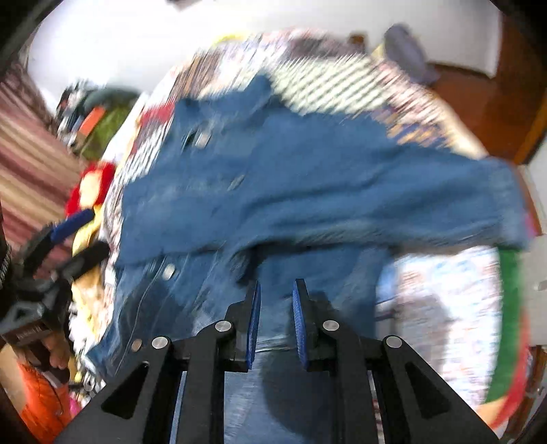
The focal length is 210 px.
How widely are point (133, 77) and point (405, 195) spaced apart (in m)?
1.933

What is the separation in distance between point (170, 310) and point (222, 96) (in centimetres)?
33.2

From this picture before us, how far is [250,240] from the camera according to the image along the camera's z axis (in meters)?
0.197

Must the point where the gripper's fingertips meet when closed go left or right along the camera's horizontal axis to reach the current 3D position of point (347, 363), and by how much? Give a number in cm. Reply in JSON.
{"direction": "right", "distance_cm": 2.2}

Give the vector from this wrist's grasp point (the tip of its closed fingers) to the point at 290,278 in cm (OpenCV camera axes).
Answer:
(1.2, 0.6, 5.4)

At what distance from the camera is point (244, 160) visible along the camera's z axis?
0.261 m

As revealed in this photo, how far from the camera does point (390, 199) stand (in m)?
0.160

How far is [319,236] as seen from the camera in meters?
0.178

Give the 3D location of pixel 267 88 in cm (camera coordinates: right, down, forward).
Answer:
(-1.3, -21.2, 26.2)

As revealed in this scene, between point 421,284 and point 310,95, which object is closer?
point 421,284

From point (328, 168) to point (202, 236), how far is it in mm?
164

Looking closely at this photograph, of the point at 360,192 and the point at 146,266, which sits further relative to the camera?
the point at 146,266

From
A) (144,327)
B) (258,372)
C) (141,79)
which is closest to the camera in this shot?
(258,372)

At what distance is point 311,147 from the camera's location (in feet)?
0.729

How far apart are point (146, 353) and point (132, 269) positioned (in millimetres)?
299

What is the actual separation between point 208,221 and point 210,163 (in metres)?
0.088

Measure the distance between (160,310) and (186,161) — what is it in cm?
22.1

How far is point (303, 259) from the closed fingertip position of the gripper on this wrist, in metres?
0.063

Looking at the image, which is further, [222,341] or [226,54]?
[226,54]

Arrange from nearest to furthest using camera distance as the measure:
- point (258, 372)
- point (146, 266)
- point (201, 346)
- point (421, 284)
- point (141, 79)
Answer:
point (201, 346)
point (258, 372)
point (421, 284)
point (146, 266)
point (141, 79)

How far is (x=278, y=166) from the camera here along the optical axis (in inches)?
9.01

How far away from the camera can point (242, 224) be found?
0.225 m

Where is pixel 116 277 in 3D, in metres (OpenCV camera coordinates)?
(-0.308, 0.090, 0.312)

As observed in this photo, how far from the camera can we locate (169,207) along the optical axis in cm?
27.9

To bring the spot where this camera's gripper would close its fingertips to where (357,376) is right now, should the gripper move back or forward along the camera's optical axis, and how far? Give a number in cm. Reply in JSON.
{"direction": "back", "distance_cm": 8.0}

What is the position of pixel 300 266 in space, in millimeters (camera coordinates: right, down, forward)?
(22, 33, 186)

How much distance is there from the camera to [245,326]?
0.079 meters
